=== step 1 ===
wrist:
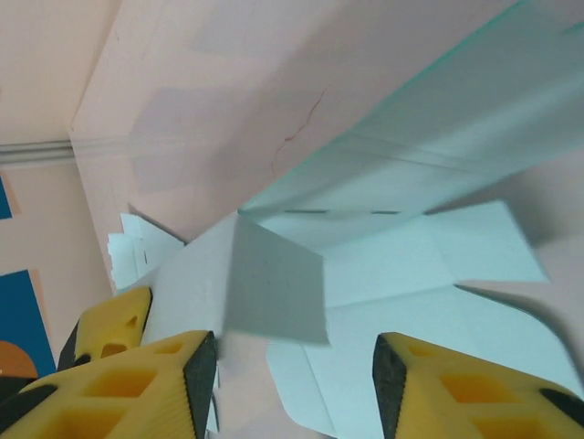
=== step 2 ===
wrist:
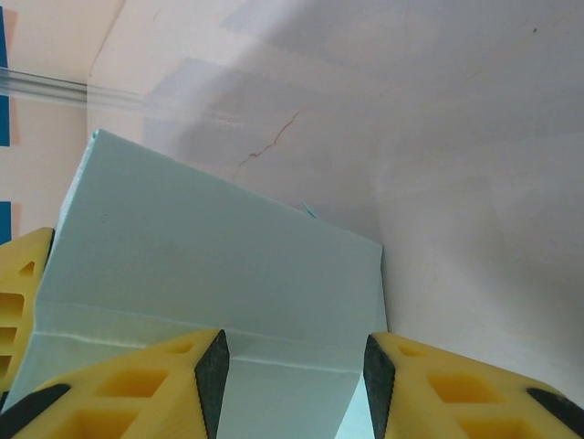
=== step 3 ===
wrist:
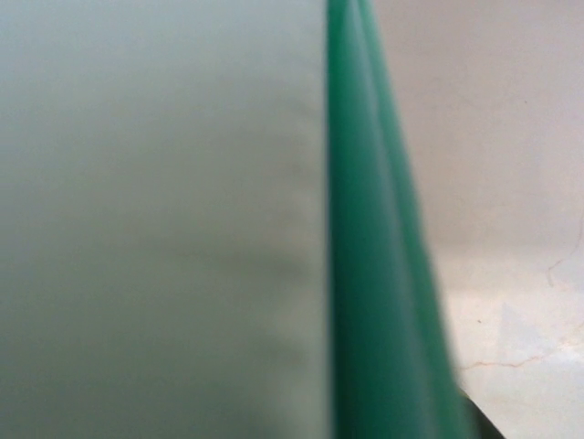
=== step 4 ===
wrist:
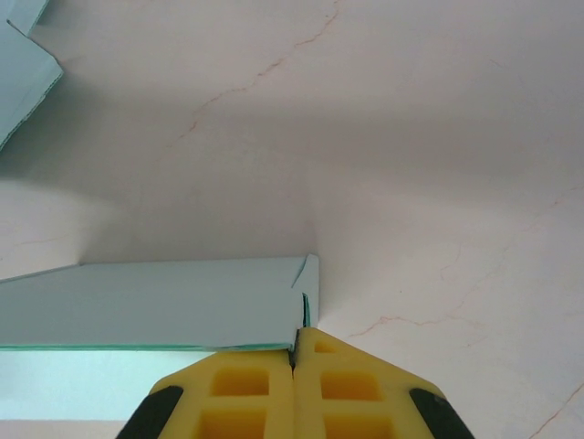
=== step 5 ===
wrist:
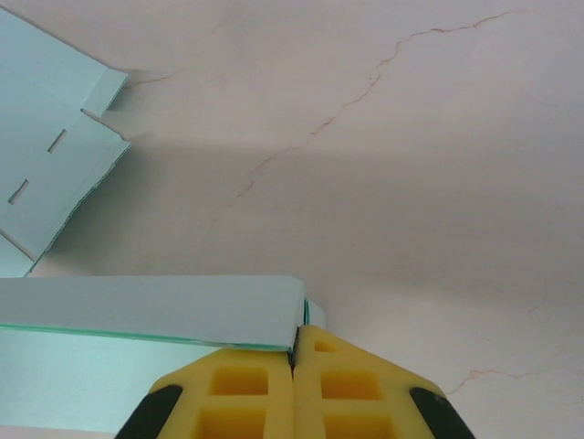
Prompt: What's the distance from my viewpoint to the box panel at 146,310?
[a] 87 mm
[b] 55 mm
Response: a

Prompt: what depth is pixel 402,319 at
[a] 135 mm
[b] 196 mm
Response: b

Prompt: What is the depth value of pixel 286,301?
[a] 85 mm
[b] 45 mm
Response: a

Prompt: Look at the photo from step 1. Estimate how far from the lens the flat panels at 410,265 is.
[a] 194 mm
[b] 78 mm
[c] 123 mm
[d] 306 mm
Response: a

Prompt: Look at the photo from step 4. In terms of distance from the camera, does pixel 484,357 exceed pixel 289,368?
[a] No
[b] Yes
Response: b

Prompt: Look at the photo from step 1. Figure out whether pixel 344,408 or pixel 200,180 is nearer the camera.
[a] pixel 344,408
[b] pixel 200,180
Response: a

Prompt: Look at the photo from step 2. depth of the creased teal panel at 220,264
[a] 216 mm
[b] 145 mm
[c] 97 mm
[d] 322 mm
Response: c

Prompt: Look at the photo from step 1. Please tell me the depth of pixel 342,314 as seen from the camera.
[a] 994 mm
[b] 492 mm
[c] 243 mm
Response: c

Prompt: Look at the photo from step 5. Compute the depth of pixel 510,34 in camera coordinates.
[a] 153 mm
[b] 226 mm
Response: b

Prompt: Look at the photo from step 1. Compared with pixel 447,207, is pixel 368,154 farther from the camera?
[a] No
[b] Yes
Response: a

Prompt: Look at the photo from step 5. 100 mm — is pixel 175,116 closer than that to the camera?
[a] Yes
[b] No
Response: b

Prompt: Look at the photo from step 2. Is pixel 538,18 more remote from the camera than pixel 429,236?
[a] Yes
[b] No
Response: b

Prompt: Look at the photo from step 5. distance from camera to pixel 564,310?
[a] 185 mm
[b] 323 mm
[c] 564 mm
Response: a

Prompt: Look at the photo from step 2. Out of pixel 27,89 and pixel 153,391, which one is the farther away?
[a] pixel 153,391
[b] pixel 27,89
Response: b

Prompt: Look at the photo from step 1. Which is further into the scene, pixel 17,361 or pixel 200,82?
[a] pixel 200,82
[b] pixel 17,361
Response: b

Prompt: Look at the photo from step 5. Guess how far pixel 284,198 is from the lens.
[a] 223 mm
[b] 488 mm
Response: a

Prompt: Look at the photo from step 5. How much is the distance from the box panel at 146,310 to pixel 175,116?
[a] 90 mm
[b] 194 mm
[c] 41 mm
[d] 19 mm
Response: b

